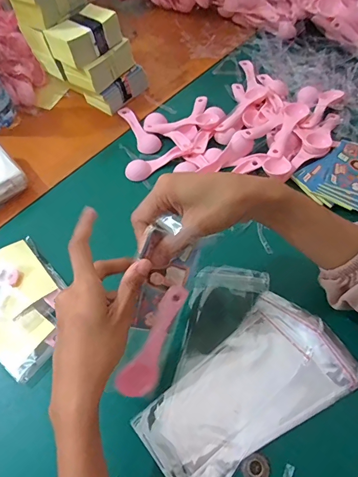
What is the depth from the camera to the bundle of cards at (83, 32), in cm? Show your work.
Edges: (52, 55), (117, 16)
Actual size across the line of sight ≈ 11.5 cm
Size in the image = √((117 - 52)² + (55 - 16)²) = 76 px
Focal length ≈ 360 px
Depth = focal length · actual size / size in the image = 360 · 11.5 / 76 = 54.5 cm
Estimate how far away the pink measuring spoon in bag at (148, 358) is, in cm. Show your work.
Edges: (186, 290), (124, 396)
Actual size across the line of sight ≈ 11.2 cm
Size in the image = √((186 - 124)² + (396 - 290)²) = 123 px
Depth = focal length · actual size / size in the image = 360 · 11.2 / 123 = 32.8 cm
